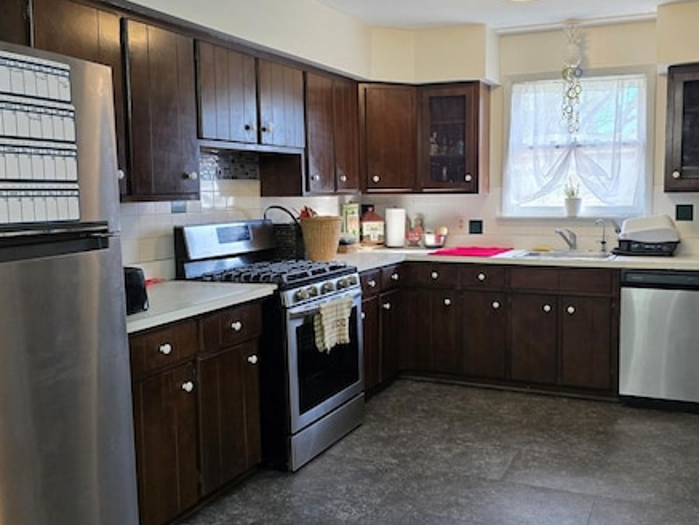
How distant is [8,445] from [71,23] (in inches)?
64.4

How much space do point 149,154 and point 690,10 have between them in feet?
11.0

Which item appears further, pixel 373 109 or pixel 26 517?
pixel 373 109

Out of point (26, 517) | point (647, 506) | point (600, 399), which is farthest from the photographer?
point (600, 399)

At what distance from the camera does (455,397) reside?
14.4 feet

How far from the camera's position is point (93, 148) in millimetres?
2117

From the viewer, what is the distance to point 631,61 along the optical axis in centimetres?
454

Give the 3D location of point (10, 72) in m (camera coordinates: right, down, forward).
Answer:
(-0.90, -0.51, 1.86)

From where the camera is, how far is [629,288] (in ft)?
13.2

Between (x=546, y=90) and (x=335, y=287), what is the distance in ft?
7.89

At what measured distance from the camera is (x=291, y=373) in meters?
3.26

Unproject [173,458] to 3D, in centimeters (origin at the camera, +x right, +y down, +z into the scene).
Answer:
(-69, 78, 271)

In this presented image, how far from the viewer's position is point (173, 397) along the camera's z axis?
270cm

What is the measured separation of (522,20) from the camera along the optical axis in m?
4.53

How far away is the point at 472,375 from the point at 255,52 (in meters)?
2.52

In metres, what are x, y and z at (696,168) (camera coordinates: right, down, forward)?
(2.23, -0.60, 4.15)

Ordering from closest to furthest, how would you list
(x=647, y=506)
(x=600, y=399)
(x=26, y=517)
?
1. (x=26, y=517)
2. (x=647, y=506)
3. (x=600, y=399)

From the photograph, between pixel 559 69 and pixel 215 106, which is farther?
pixel 559 69

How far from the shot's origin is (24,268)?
6.22 feet

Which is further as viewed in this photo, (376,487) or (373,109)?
(373,109)

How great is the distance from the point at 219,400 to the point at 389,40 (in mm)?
3007

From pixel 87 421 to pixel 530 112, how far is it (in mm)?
3893

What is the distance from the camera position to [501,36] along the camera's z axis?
16.1ft
